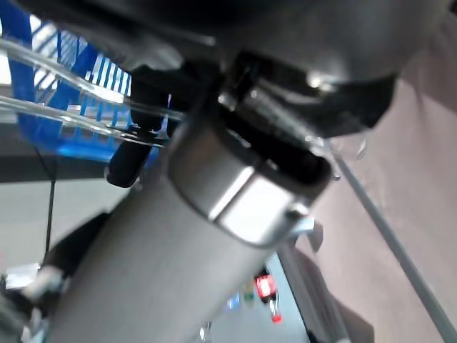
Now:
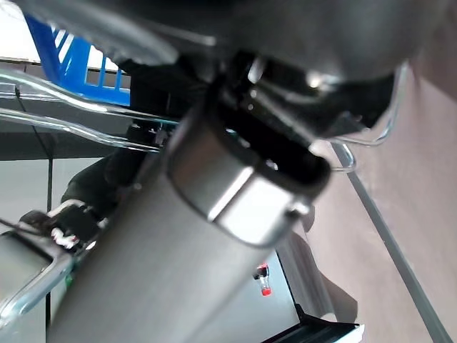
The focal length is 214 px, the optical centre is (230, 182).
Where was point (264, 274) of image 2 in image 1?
[273, 299]
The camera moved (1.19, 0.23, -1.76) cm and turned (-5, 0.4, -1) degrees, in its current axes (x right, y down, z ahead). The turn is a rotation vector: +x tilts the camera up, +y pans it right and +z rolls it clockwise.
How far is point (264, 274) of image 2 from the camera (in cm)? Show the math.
Match in image 1: (273, 299)
Lens distortion: small
Corrected for the turn = (273, 299) rotated by (5, -0.4, 1) degrees = (268, 276)
Shift in x = 268 − 264 = 4 px, too small to triangulate
Depth by eye ≈ 64.6 cm
